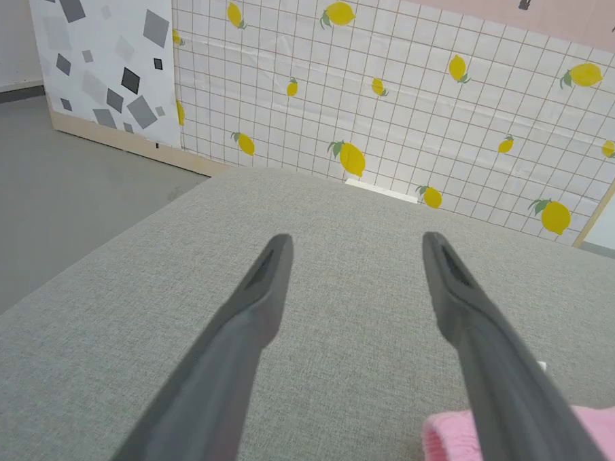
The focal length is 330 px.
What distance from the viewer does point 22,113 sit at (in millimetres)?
1458

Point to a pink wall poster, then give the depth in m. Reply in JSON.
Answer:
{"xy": [589, 15], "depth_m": 0.618}

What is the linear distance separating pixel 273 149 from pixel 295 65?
0.25 meters

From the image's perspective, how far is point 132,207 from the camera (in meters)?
1.01

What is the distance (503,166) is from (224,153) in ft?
2.74

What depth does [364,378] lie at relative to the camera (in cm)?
22.6

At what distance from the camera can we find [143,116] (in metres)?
1.14

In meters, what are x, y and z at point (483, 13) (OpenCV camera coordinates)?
(0.389, -0.486, 0.686)

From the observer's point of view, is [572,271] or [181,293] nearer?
[181,293]

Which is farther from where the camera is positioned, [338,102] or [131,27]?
[131,27]

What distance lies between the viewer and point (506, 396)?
2.61 inches

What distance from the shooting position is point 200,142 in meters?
1.12

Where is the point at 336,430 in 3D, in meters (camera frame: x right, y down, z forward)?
(0.017, 0.118, 0.199)

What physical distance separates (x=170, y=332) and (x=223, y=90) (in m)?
0.90

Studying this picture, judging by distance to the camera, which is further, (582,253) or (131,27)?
(131,27)

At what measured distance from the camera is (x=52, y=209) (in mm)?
963

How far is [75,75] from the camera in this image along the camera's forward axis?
114.1cm

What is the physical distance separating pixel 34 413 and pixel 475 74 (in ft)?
3.01
